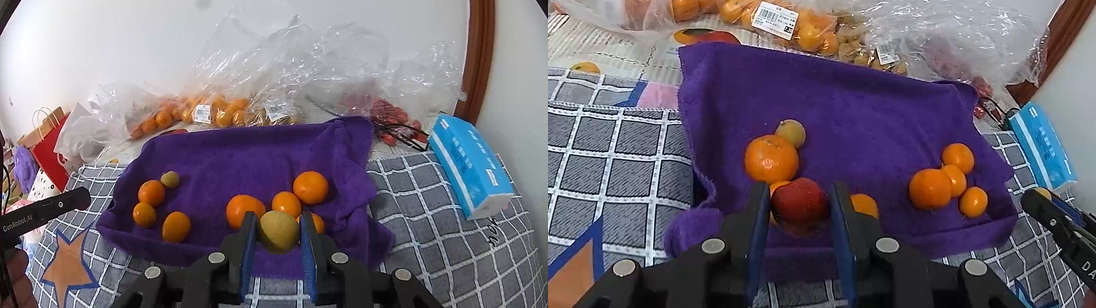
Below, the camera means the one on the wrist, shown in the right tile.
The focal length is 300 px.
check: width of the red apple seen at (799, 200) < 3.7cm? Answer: Yes.
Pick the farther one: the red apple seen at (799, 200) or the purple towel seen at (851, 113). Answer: The purple towel.
